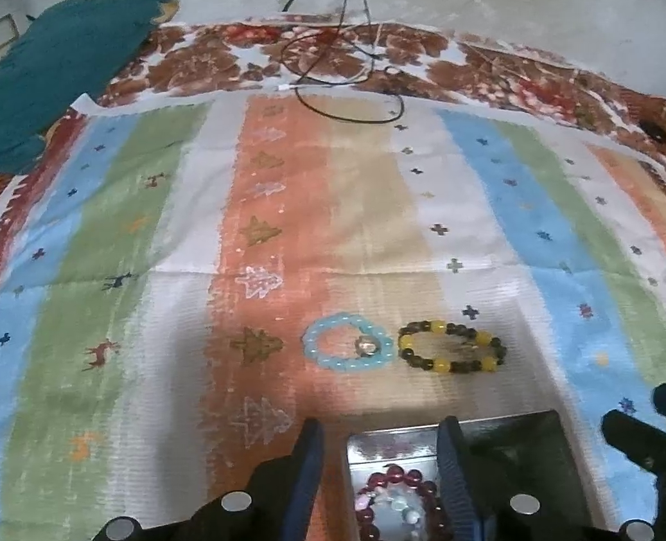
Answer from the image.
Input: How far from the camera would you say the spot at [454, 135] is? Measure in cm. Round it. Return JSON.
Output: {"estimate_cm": 59}
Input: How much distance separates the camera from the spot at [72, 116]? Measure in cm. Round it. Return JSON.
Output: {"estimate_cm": 54}
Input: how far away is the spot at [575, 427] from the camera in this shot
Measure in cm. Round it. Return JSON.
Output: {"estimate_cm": 26}
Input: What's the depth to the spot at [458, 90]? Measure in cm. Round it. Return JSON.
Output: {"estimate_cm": 73}
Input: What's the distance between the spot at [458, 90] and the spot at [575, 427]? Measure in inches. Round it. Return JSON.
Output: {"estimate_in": 27}
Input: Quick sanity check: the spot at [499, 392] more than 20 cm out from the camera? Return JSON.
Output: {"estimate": true}
